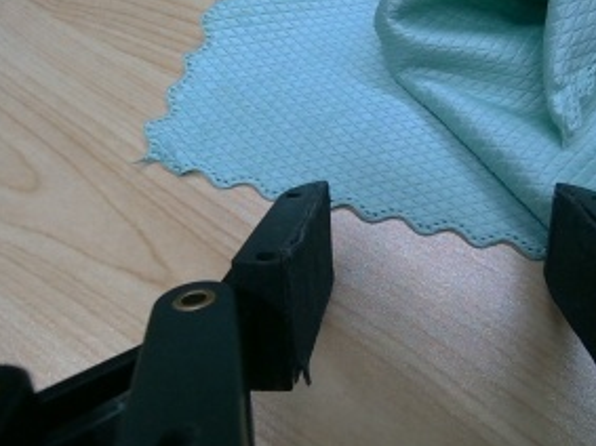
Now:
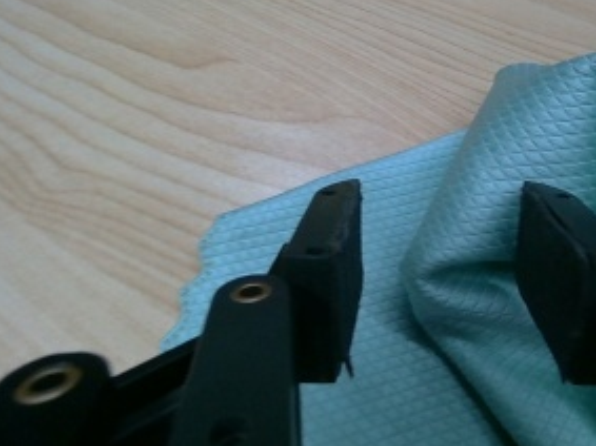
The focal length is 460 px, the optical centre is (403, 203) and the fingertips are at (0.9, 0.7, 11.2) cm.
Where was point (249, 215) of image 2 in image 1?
out of view
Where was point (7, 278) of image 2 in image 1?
[38, 54]
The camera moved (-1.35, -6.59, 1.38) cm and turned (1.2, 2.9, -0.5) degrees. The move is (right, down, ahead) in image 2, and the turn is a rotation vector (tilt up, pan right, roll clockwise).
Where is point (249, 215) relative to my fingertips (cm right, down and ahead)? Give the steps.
In image 1: out of view, so can't triangulate
Estimated depth ≈ 13.3 cm
Right of the camera = (x − centre x) × depth / focal length = (249 − 403) × 13.3 / 460 = -4.5 cm
Down from the camera = (y − centre y) × depth / focal length = (215 − 203) × 13.3 / 460 = 0.3 cm
Offset = (right, down, depth) − fingertips = (-4.5, 0.3, 13.3) − (0.9, 0.7, 11.2) = (-5.4, -0.4, 2.1) cm
If I closed now, would that point be between the fingertips? no
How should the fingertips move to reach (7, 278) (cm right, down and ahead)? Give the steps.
In image 1: (38, 54)
Lens distortion: small
Without the rotation = (38, 54) rotated by (-1.2, -2.9, 0.5) degrees = (2, 55)
Parallax in y = 55 − 278 = -223 px
Pixels from centre = 55 − 203 = -148 px
Depth = (focal length × move down − pixels from centre × move ahead) / parallax = (460 × (-6.59) − (-148) × 1.38) / (-223) = (-3031.4 − (-204.24)) / (-223) = -2827.16 / (-223) = 12.7 cm
Right of the camera ≈ -11.1 cm
Down from the camera ≈ 2.1 cm
Offset = (right, down, depth) − fingertips = (-11.1, 2.1, 12.7) − (0.9, 0.7, 11.2) = (-12.0, 1.4, 1.5) cm
If I closed now, would that point be between the fingertips? no
